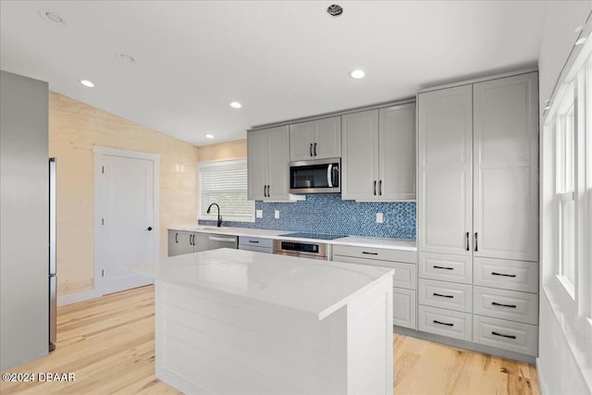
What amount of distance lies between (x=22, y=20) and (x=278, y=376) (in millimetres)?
3372

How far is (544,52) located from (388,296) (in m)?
1.92

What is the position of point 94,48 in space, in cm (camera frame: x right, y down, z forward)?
(-184, -136, 290)

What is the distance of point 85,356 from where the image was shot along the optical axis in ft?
9.05

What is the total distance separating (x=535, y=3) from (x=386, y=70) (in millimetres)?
1090

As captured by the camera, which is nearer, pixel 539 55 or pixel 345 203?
pixel 539 55

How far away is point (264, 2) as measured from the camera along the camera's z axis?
2107 millimetres

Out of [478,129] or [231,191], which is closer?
[478,129]

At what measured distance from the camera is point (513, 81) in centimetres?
259

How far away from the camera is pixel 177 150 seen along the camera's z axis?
5.45 meters

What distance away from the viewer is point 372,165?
137 inches

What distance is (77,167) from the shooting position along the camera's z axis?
164 inches

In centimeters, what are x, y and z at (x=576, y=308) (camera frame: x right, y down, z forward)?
(114, 45, 129)

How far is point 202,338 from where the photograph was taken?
6.80 ft

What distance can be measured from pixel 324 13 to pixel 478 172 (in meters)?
1.81

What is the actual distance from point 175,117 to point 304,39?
2687 millimetres

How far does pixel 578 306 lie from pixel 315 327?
1107 millimetres

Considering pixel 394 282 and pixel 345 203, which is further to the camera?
pixel 345 203

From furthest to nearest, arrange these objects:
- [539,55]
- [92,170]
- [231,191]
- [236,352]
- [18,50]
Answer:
1. [231,191]
2. [92,170]
3. [18,50]
4. [539,55]
5. [236,352]

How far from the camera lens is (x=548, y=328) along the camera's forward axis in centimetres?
196

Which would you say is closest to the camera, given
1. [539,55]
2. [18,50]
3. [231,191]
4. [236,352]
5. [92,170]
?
[236,352]

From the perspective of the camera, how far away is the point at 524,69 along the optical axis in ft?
8.39

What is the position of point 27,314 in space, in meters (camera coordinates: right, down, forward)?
(-2.26, 0.99, 2.67)
